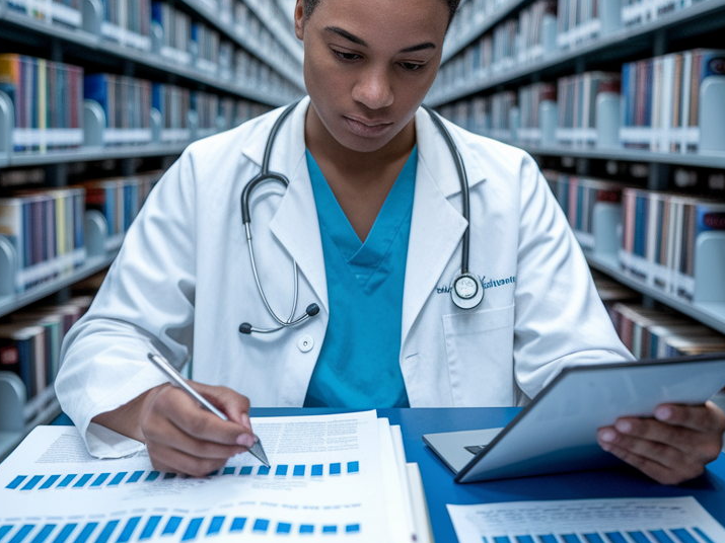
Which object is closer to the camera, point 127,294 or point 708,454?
point 708,454

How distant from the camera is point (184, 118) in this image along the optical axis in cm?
431

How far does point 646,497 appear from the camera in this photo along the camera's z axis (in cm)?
72

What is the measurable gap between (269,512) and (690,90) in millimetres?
1913

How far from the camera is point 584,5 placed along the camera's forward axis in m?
2.95

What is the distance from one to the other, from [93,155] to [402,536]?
2517 millimetres

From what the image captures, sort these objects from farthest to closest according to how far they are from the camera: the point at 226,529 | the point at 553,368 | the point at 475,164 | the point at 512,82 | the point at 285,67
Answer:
the point at 285,67 → the point at 512,82 → the point at 475,164 → the point at 553,368 → the point at 226,529

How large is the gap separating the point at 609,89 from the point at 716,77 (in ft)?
2.89

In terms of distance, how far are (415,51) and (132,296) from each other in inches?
21.9

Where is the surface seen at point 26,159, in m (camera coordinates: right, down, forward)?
(-1.02, -0.34, 2.20)

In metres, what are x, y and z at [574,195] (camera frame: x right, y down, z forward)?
(0.94, -0.34, 3.23)

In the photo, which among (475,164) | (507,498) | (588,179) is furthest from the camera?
(588,179)

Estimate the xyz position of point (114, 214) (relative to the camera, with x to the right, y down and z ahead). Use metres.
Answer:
(-1.07, -0.25, 3.14)

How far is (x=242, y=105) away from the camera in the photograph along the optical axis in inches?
261

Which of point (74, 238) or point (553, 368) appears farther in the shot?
point (74, 238)

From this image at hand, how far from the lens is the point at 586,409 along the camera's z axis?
0.65 meters

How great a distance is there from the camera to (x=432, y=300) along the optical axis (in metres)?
1.19

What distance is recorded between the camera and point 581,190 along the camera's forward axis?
10.3ft

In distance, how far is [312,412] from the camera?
3.08 ft

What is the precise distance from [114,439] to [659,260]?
6.21ft

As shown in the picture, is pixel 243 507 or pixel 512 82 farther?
pixel 512 82

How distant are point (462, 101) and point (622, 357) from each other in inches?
219

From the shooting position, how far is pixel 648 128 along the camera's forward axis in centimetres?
237
